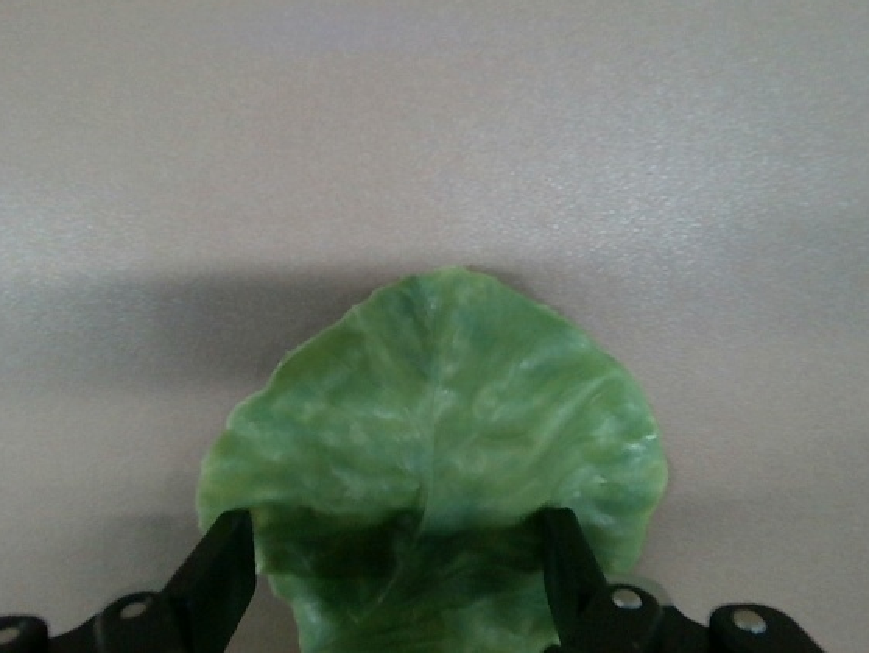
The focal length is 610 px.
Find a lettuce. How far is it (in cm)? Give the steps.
Location: (394, 460)
Edge pixels: (298, 624), (583, 334)
Size in the image = sqrt((583 - 298)**2 + (624 - 334)**2) = 407 px
Actual size ~ 9.7 cm
Depth = focal length * actual size / size in the image = 610 * 9.7 / 407 = 14.5 cm
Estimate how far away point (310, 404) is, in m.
0.139
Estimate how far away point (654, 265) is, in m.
0.148
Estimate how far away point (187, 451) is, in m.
0.159
